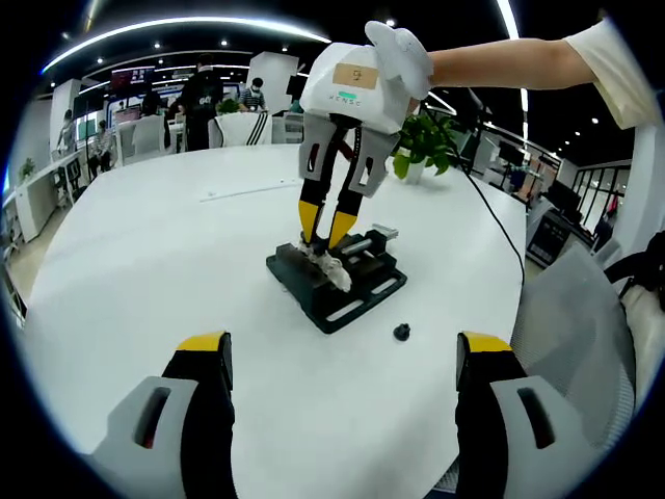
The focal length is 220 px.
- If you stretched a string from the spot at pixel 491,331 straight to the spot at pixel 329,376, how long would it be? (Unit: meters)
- Roughly 0.234 meters in a straight line.
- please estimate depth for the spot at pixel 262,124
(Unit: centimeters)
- Its depth is about 100.4 centimeters.
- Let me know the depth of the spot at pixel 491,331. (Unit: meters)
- Roughly 0.239 meters.
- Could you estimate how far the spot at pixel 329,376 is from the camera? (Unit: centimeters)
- 17.1 centimeters or so.
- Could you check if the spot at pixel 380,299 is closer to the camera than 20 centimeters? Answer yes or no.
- no
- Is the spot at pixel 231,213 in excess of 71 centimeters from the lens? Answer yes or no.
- no
